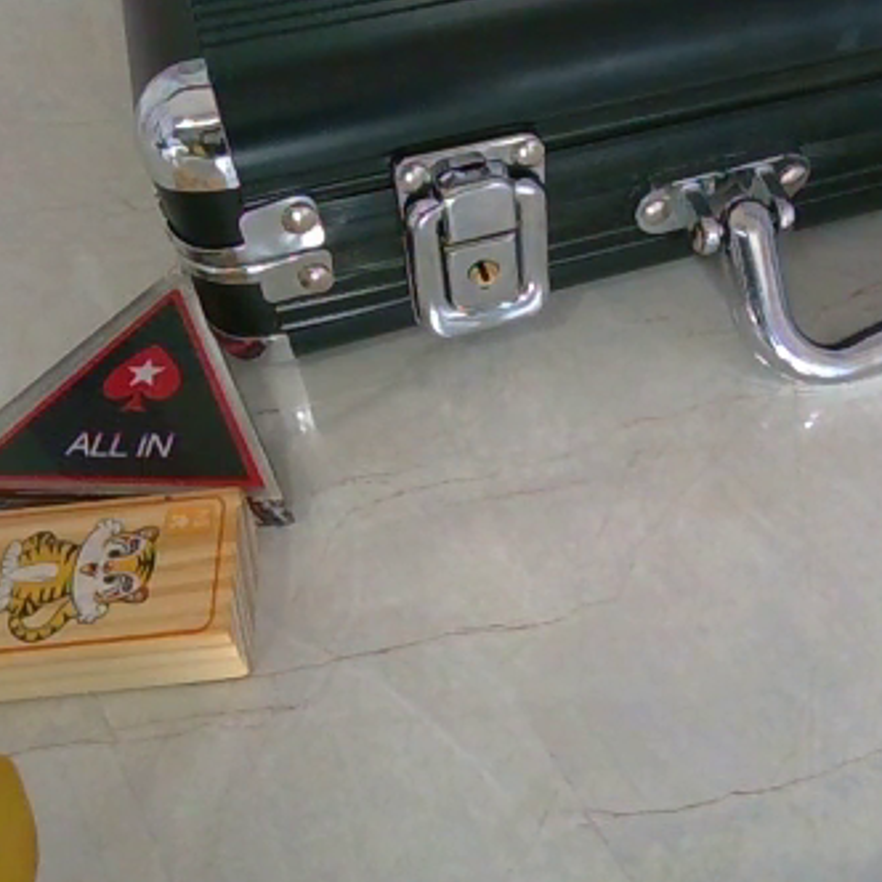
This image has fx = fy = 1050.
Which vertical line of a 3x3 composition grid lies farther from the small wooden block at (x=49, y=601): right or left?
right
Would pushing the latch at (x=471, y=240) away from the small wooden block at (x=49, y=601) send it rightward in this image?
yes
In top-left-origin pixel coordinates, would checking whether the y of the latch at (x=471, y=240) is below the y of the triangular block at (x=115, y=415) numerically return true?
yes
